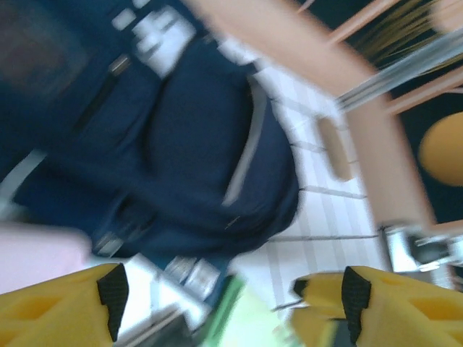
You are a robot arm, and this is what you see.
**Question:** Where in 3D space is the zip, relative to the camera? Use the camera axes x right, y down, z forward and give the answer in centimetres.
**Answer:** -11.4, -11.0, 28.9

